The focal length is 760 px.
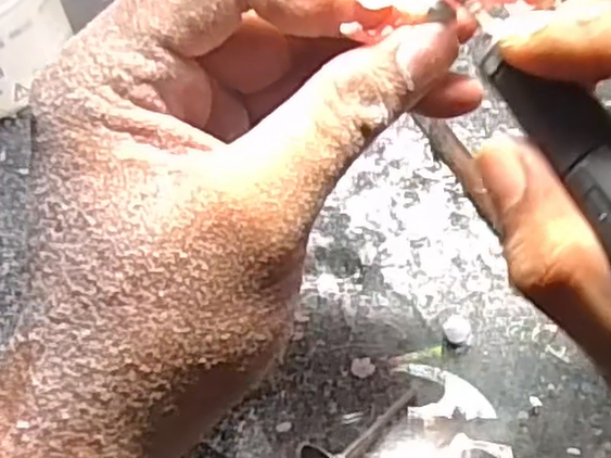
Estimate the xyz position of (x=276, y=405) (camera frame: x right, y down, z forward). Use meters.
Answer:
(-0.008, 0.060, 0.264)

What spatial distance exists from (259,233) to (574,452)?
146mm

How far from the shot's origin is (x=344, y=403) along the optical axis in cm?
26.2

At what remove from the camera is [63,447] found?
7.04 inches

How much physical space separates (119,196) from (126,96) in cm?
2.2

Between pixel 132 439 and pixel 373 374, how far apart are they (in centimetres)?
10.6

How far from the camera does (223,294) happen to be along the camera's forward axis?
0.169 metres

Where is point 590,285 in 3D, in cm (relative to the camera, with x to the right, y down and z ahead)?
(5.8, 1.2, 14.5)

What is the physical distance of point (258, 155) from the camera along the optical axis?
173mm

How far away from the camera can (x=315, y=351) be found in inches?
10.80

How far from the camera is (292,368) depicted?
271mm

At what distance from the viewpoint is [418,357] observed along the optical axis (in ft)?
0.885

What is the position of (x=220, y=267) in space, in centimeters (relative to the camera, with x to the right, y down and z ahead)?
(-1.7, 0.8, 16.7)

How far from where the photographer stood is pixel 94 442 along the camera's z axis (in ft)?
0.588

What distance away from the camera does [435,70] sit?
7.24 inches
